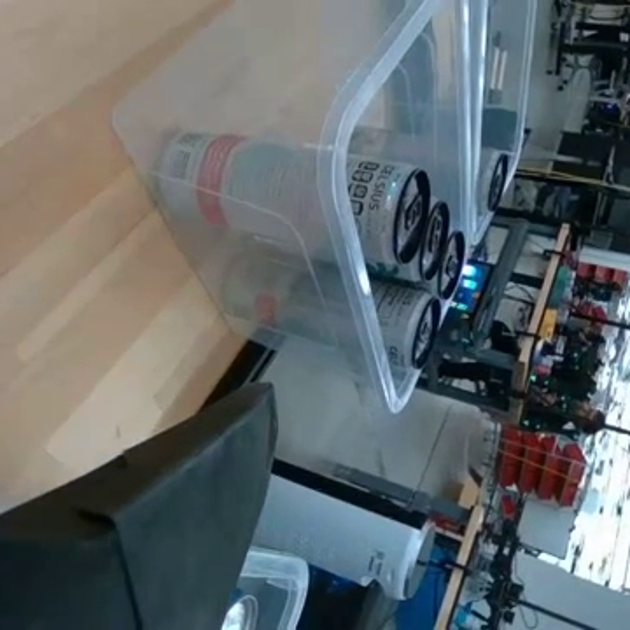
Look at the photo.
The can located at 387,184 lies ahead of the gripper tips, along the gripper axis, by 20.3 centimeters.
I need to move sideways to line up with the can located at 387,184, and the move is 1.6 centimeters left.
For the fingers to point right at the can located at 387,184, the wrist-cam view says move up.
